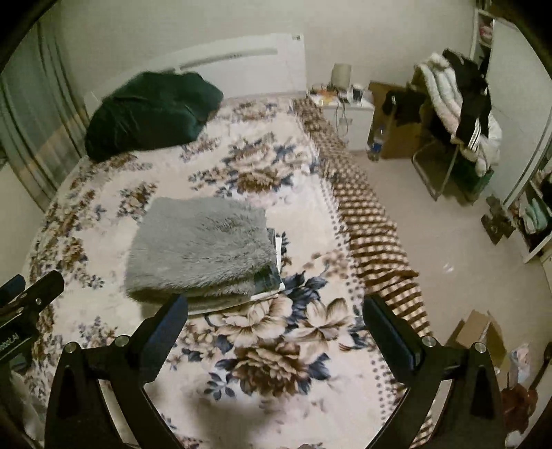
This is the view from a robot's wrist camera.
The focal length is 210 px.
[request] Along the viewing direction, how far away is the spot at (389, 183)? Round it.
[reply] 158 cm
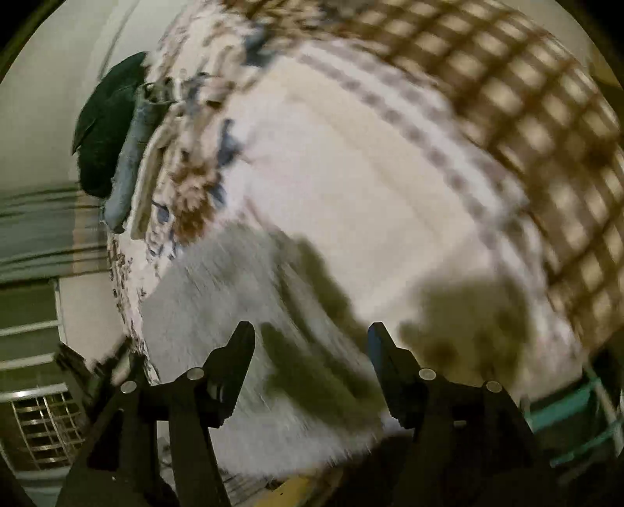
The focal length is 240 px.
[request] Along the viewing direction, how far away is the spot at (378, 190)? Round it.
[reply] 15 cm
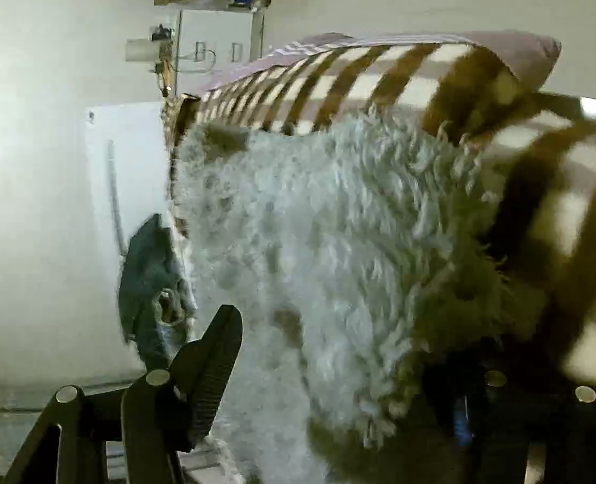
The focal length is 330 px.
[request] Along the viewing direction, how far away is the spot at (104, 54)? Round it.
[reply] 151 cm
